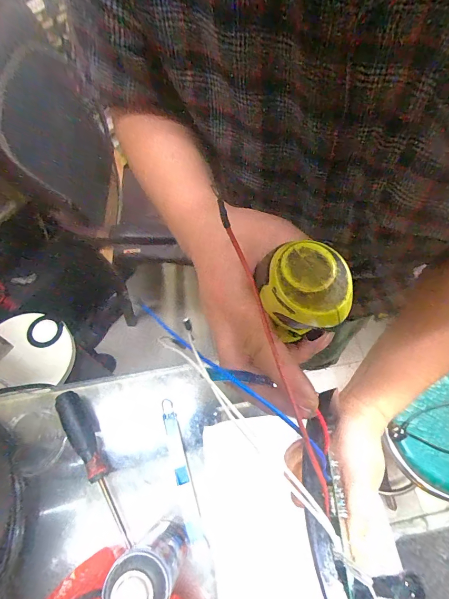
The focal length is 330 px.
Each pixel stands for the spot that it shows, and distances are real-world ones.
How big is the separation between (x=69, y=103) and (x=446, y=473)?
1.40 metres

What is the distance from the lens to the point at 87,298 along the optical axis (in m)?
1.52

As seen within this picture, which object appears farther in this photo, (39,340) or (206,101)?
(39,340)

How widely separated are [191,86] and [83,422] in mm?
386

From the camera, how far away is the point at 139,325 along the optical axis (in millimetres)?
1585

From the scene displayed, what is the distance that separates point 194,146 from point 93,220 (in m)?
1.05

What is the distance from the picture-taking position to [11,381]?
95.3 centimetres

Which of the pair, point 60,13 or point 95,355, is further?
point 95,355

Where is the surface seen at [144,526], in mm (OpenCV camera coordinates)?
(-94, 265, 383)

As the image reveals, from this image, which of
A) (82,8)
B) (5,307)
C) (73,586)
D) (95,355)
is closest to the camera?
(82,8)

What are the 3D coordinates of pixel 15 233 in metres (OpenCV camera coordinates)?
(-0.714, -0.226, 1.146)

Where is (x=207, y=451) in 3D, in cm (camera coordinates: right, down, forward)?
(-2.2, 19.3, 41.4)

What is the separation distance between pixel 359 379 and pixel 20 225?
1209 millimetres

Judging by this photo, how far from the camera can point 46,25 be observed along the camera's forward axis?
94.2 centimetres

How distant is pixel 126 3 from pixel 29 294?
121.5cm

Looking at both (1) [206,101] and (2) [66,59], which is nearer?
(1) [206,101]

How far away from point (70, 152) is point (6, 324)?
54.9 centimetres

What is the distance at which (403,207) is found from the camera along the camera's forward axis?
0.26 metres

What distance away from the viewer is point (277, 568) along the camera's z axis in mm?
376

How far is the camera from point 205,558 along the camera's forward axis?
0.37m

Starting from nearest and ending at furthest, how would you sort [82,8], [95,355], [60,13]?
[82,8] → [60,13] → [95,355]

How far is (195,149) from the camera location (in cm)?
32.4

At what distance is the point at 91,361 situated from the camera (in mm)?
1504
